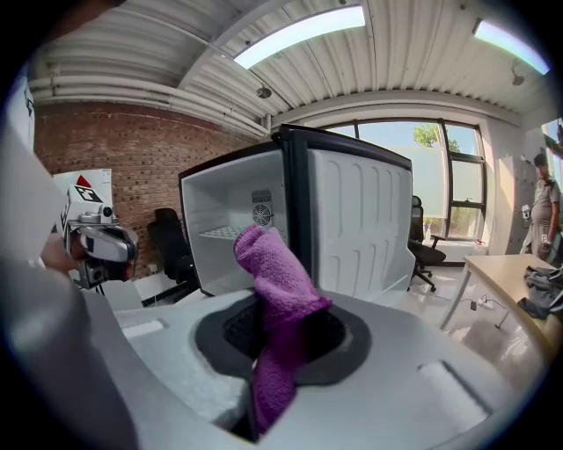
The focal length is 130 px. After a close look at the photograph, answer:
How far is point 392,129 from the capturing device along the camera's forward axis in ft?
5.186

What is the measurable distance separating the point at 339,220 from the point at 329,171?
8.3 cm

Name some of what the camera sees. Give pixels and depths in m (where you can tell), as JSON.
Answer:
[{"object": "wheeled office chair", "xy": [427, 250]}, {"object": "brick wall", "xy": [133, 168]}, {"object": "purple terry cloth", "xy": [274, 291], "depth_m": 0.081}]

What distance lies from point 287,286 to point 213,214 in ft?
1.553

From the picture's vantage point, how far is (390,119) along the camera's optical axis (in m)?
1.528

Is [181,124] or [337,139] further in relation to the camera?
[181,124]

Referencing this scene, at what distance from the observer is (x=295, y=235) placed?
0.641 ft

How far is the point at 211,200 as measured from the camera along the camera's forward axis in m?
0.453

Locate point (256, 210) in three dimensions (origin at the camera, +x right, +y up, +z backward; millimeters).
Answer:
(-103, 45, -484)

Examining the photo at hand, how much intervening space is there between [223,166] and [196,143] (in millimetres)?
1925

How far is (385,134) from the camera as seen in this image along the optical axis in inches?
65.69

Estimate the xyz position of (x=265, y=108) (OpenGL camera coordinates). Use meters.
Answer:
(-0.335, 2.006, -1.899)

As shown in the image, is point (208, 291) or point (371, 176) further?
point (208, 291)

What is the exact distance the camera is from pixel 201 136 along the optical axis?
1548mm

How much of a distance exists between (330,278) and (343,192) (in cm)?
15.7

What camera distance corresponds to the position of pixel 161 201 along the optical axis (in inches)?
48.51

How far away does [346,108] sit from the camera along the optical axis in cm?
163.4

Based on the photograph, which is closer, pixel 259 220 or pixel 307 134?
pixel 307 134
